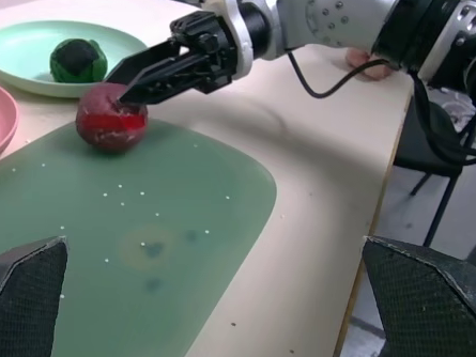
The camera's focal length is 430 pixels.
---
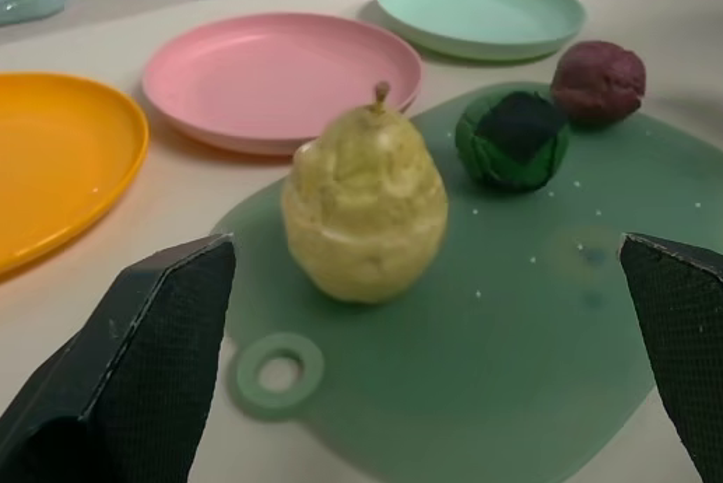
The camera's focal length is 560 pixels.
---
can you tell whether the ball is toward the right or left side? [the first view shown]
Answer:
left
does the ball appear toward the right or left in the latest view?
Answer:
right
